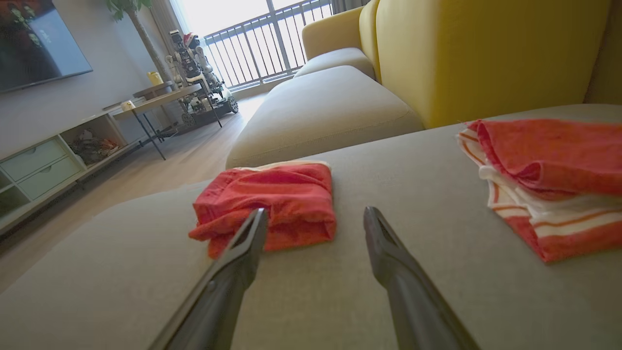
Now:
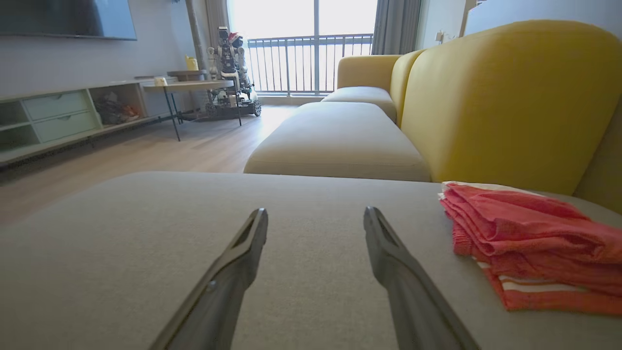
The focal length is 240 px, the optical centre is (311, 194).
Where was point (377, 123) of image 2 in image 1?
[353, 83]
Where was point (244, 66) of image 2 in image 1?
[207, 65]
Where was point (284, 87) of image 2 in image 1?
[254, 76]
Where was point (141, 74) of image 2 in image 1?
[108, 104]
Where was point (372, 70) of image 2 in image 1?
[337, 31]
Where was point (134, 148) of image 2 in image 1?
[124, 179]
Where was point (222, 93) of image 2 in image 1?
[194, 99]
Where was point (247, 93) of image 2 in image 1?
[218, 92]
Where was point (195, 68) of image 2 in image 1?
[160, 81]
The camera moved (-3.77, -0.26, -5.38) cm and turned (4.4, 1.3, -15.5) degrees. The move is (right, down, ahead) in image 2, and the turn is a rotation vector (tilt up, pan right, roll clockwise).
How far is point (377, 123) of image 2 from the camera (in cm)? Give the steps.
In image 1: (353, 83)
Lens distortion: small
With the camera's turn undone = (353, 83) rotated by (-4.4, -1.3, 15.5) degrees = (371, 119)
Shift in x = 371 - 377 = -6 px, too small to triangulate
Depth by eye ≈ 104.6 cm
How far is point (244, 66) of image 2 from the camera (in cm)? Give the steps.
In image 1: (207, 65)
Lens distortion: small
With the camera's turn undone = (207, 65) rotated by (-4.4, -1.3, 15.5) degrees = (240, 64)
Shift in x = 240 - 244 = -4 px, too small to triangulate
Depth by eye ≈ 294.5 cm
